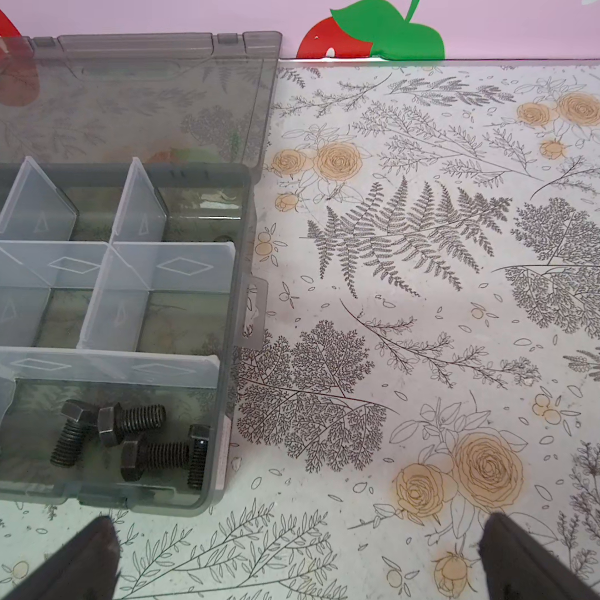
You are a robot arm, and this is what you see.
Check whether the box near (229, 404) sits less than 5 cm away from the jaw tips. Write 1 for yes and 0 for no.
0
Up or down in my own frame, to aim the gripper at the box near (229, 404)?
down
